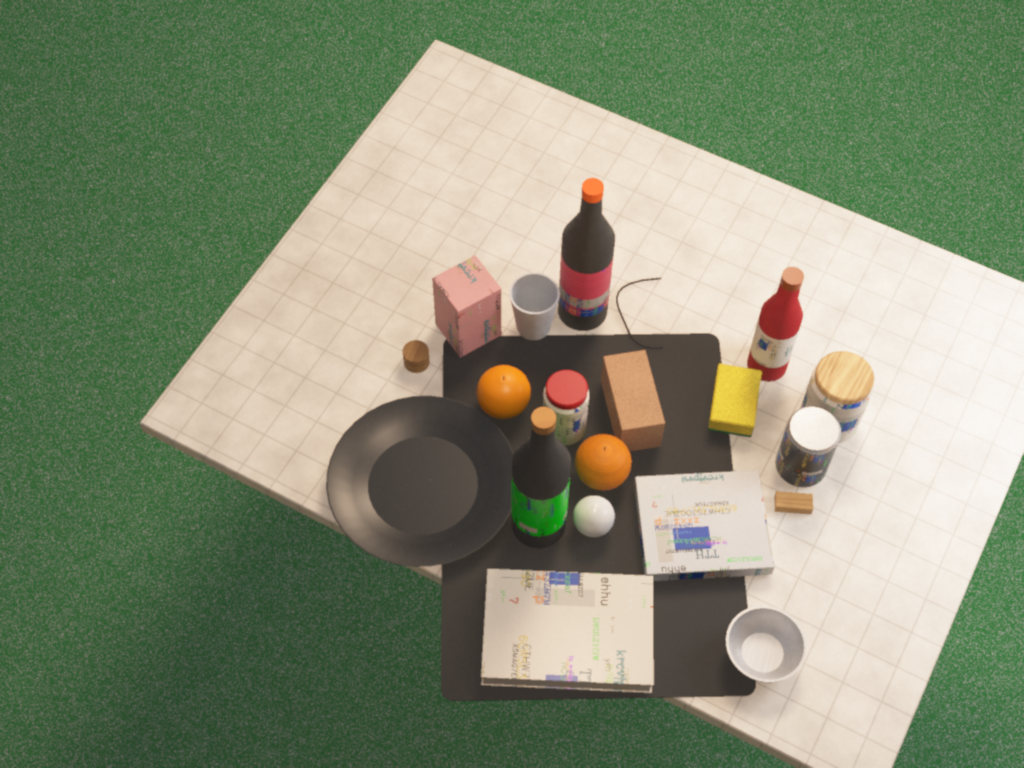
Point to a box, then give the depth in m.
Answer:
(632, 400), 2.089 m

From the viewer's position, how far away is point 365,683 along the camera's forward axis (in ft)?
8.956

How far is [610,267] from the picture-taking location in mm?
2123

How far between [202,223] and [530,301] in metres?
1.279

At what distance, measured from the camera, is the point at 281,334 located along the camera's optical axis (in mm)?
2227

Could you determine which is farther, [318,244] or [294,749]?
[294,749]

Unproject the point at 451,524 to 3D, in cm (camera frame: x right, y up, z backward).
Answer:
(-8.4, -19.5, -206.1)

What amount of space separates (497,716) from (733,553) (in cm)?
84.4

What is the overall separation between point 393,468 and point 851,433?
0.656 m

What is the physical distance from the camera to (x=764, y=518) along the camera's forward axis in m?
2.045

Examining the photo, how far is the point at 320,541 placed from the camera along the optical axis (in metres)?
2.875

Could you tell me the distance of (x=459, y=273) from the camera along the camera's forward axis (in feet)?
6.994

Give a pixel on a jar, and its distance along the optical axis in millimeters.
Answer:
(841, 389), 2037 millimeters

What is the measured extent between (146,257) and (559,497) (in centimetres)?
160.0

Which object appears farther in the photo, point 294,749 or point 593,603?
point 294,749

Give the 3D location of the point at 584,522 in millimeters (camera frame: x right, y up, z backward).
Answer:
(99, -188, -2018)

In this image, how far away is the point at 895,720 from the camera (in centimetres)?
192.9

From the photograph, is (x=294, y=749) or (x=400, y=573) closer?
(x=294, y=749)

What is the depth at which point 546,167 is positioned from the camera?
7.849 ft
